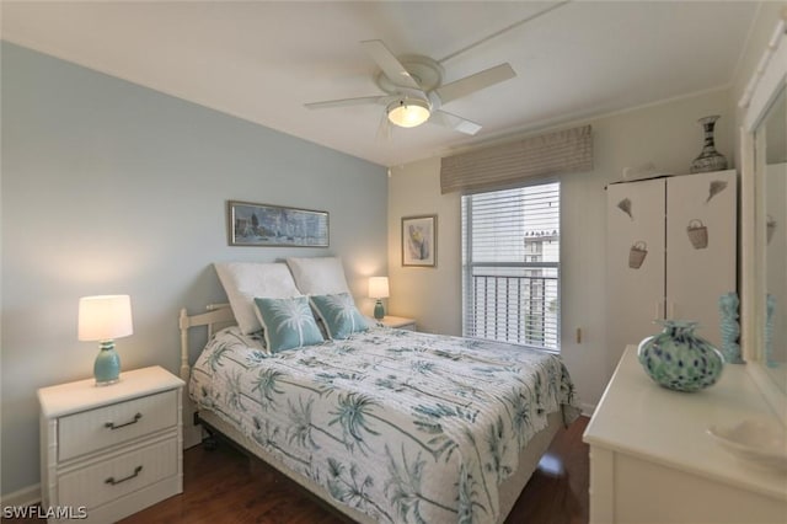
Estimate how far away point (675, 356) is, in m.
1.12
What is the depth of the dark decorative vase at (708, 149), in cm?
222.3
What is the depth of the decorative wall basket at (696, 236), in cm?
217.6
